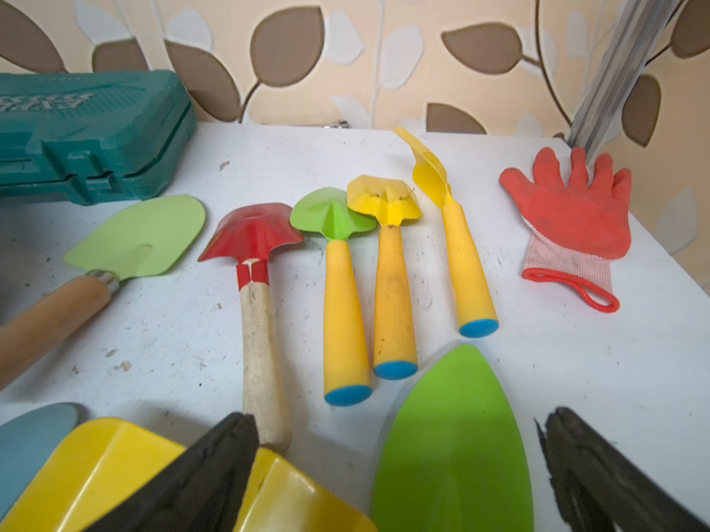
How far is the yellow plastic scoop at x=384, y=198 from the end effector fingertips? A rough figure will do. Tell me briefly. roughly 7 inches
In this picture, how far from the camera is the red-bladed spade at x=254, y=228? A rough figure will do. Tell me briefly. 9 inches.
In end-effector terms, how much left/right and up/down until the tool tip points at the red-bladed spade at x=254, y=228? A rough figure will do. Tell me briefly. Move 4 inches left and 0 inches up.
